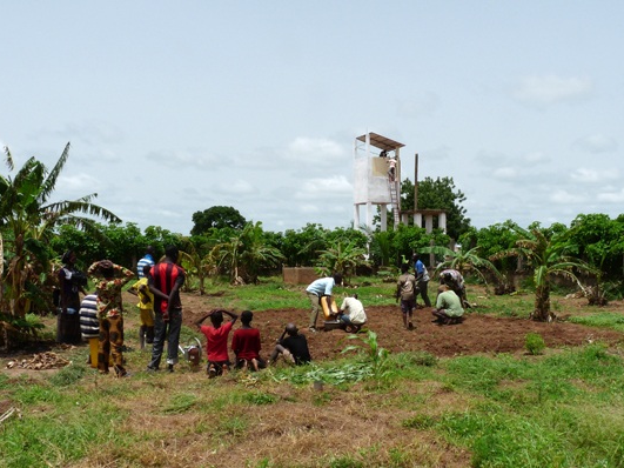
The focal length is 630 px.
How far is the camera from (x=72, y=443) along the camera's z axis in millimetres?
5479

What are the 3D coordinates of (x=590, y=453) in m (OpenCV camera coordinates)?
(2.30, 1.81, 5.17)

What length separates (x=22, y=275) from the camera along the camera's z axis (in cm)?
1110

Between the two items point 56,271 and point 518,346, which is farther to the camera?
point 56,271

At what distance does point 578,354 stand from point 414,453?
17.1 ft

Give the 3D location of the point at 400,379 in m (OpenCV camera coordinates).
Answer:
(1.07, 1.76, 7.65)

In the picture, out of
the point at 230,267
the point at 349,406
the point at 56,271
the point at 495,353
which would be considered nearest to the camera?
the point at 349,406

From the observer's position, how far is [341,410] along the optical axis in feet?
21.3

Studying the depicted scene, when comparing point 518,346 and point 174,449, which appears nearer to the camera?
point 174,449

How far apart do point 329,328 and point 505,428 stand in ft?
23.5

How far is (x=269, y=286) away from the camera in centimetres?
2452

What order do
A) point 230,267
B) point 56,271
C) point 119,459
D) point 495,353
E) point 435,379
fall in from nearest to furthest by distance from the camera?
1. point 119,459
2. point 435,379
3. point 495,353
4. point 56,271
5. point 230,267

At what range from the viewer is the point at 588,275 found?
20158 mm

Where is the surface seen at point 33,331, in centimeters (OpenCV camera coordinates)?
(-472, 164, 1093)

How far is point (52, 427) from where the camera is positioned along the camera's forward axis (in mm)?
5936

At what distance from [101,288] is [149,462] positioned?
13.0ft

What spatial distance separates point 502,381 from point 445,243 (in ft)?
66.2

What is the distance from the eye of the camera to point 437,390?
285 inches

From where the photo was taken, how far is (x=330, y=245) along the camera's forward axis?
27.6 m

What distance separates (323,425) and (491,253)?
17.8m

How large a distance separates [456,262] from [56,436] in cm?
1472

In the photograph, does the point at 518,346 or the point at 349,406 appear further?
the point at 518,346

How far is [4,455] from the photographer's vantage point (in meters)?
5.37
